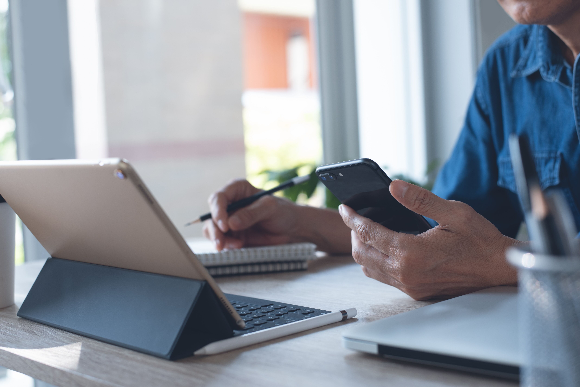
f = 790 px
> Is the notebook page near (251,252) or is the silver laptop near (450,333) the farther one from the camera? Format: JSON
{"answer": "notebook page"}
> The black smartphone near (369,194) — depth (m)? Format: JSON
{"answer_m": 0.785}
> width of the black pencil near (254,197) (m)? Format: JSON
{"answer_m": 0.007}
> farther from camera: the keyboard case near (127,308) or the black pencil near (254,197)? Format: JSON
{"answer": "black pencil"}
